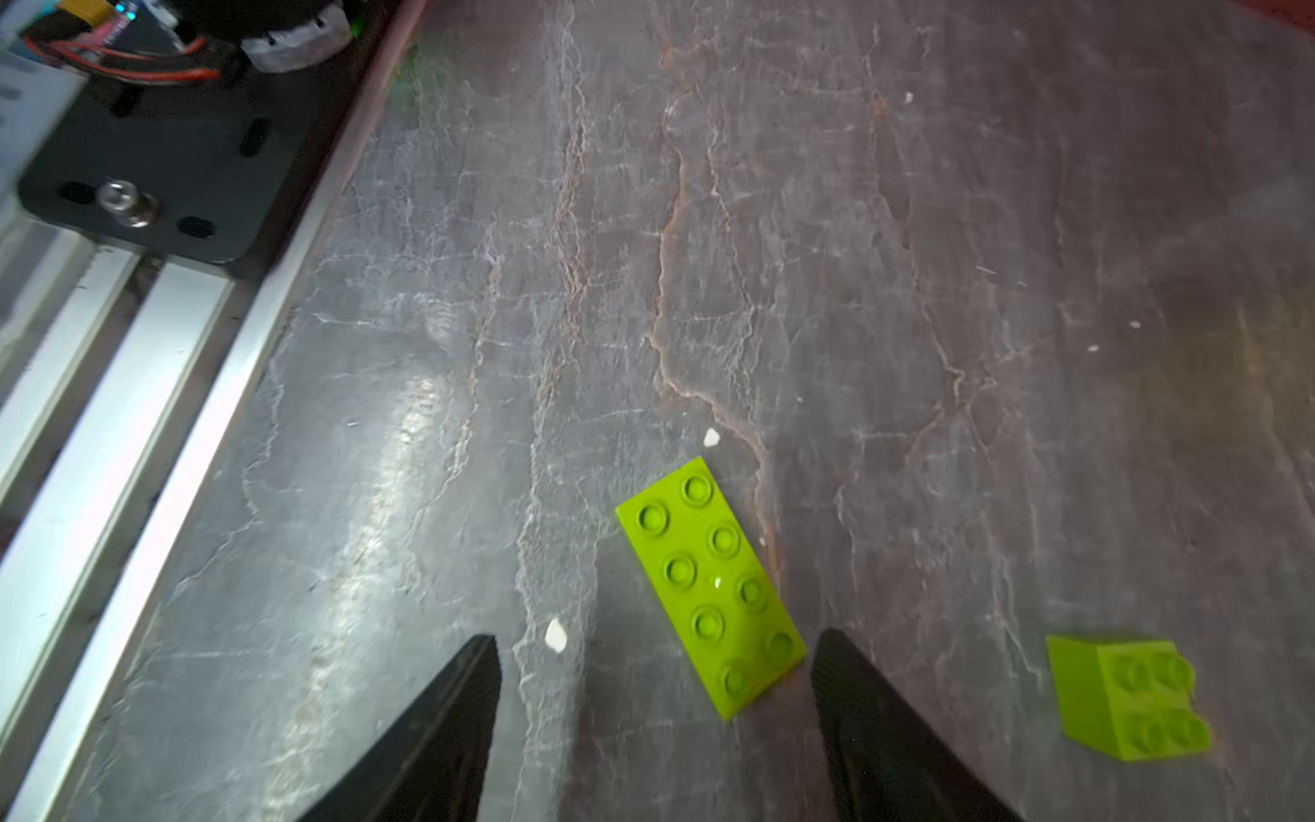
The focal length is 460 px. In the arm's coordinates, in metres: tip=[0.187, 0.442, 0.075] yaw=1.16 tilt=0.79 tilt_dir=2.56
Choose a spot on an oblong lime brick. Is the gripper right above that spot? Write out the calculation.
Oblong lime brick: at (711, 588)
Going straight down, the gripper lands at: (622, 628)
Offset right in the image ~ 0.024 m
Offset up in the image ~ 0.013 m
Image right, in the arm's axes = (cos(yaw), sin(yaw)) = (cos(1.16), sin(1.16)) = (0.399, 0.917)
Image up, in the arm's axes = (-sin(yaw), cos(yaw)) = (-0.917, 0.399)
Move = offset right * image right + offset up * image up = 0.024 * (0.399, 0.917) + 0.013 * (-0.917, 0.399) = (-0.002, 0.027) m
New position = tip + move = (0.187, 0.442) + (-0.002, 0.027) = (0.185, 0.469) m
Distance to move = sqrt((-0.002)**2 + 0.027**2) = 0.027 m
Lined up (within 0.02 m)? 0.027 >= 0.02, so no
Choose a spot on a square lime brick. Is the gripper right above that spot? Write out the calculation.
Square lime brick: at (1131, 698)
Going straight down, the gripper lands at: (622, 628)
Offset right in the image ~ 0.164 m
Offset up in the image ~ -0.018 m
Image right, in the arm's axes = (cos(yaw), sin(yaw)) = (cos(1.16), sin(1.16)) = (0.399, 0.917)
Image up, in the arm's axes = (-sin(yaw), cos(yaw)) = (-0.917, 0.399)
Move = offset right * image right + offset up * image up = 0.164 * (0.399, 0.917) + (-0.018) * (-0.917, 0.399) = (0.082, 0.143) m
New position = tip + move = (0.187, 0.442) + (0.082, 0.143) = (0.269, 0.585) m
Distance to move = sqrt(0.082**2 + 0.143**2) = 0.165 m
Lined up (within 0.02 m)? 0.165 >= 0.02, so no
